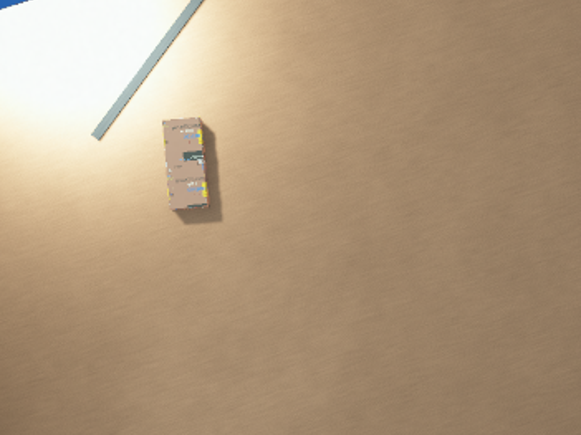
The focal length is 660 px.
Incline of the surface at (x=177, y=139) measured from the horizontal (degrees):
0
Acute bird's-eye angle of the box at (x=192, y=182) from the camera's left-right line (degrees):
85
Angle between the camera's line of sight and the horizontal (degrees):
87
